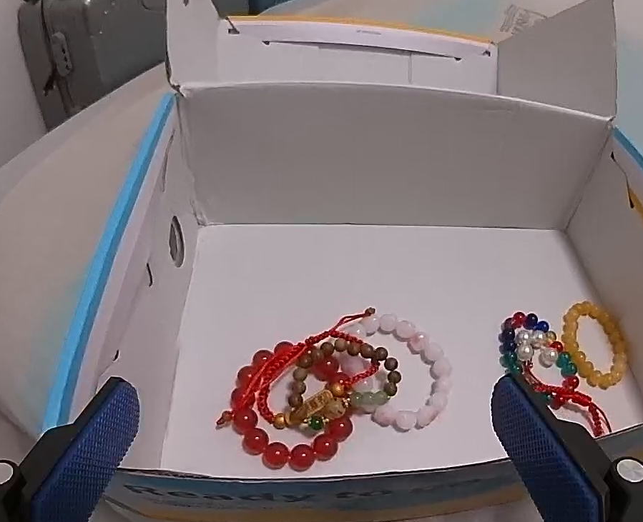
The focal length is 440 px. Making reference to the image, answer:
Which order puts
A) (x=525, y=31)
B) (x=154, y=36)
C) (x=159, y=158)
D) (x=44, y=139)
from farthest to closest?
(x=154, y=36) → (x=44, y=139) → (x=525, y=31) → (x=159, y=158)

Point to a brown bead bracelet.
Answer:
(352, 358)

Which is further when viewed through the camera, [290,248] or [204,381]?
[290,248]

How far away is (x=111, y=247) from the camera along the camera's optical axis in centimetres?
16.5

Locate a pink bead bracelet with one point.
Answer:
(425,366)

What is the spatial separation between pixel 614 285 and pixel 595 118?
13.2 cm

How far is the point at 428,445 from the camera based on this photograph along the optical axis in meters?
0.229

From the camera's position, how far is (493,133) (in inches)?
11.56

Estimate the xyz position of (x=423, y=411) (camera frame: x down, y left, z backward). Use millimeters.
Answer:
(88, -60, -242)

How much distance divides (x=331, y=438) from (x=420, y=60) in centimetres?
43.5

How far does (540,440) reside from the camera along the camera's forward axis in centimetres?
8.2

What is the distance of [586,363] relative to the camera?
0.259 meters

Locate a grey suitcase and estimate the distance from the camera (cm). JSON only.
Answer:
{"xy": [123, 44], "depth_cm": 61.8}

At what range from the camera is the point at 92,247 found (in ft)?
1.052

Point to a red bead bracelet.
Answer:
[287,439]

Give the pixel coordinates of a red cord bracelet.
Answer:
(283,360)

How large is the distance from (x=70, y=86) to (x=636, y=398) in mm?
878

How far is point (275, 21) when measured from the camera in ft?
1.482

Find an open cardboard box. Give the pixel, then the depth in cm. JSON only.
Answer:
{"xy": [390, 164], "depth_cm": 31.1}

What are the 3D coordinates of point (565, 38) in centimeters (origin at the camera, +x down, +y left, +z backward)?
(-21.5, -23.7, -34.0)

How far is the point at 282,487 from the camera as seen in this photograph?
0.392 ft

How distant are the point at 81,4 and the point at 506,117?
62.6 centimetres

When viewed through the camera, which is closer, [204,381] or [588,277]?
[204,381]
